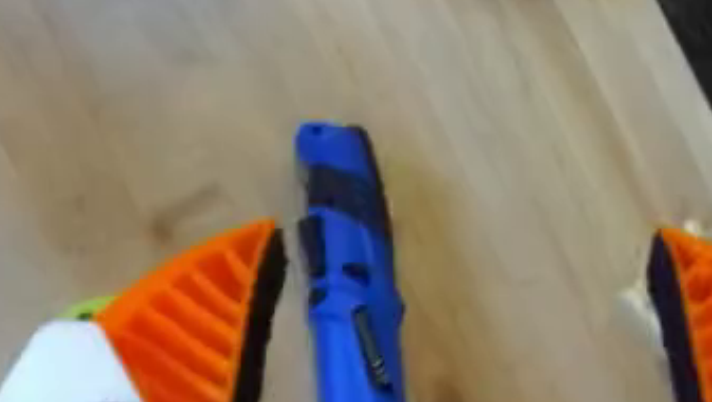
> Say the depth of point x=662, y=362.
Close to 20 in.
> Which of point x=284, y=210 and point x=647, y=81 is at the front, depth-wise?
Point x=284, y=210 sits closer.
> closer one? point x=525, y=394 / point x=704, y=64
Point x=525, y=394 is the nearer one.
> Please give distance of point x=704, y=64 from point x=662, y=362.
Close to 51 in.
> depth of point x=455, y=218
That's 19 in.
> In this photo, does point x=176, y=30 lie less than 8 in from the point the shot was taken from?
nope
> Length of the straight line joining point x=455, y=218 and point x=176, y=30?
It comes to 8 in.
